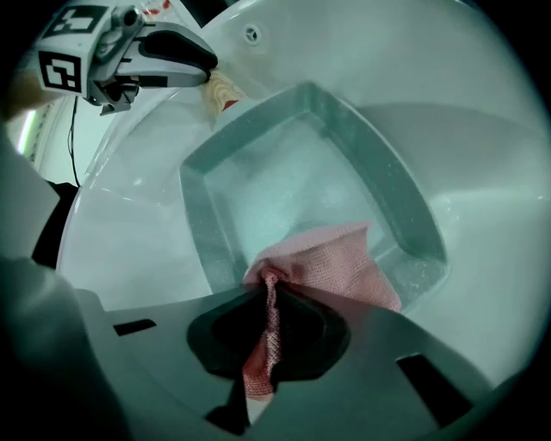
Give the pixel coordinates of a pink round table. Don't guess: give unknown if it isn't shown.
unknown
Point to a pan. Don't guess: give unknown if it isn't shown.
294,181
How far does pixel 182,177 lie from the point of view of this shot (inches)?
about 4.4 inches
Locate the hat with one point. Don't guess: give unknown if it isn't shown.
unknown
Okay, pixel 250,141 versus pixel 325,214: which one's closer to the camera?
pixel 325,214
